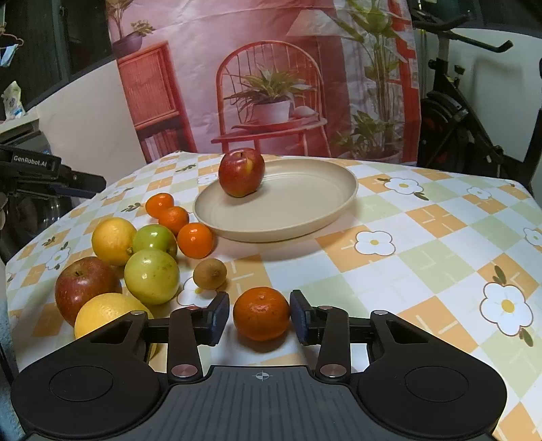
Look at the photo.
Input: Which is physically smaller: the brown kiwi, or the red apple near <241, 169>?
Output: the brown kiwi
Input: With the camera as the reference point, is the brown kiwi closer or farther than the small orange fruit near <260, 310>?
Output: farther
Input: How must the brown kiwi near <209, 273> translate in the camera frame (left/right, up/down, forward/back) to arrive where the shallow beige plate near <300, 196> is? Give it in metres. A rough figure will do.
Output: 0.09 m to the right, 0.08 m up, 0.11 m forward
Input: Is the small orange fruit near <260, 310> down or up from the red apple as it appears in the image?
Output: down
Input: in terms of distance from the camera, is the red apple farther or closer than the brown kiwi?
Output: farther
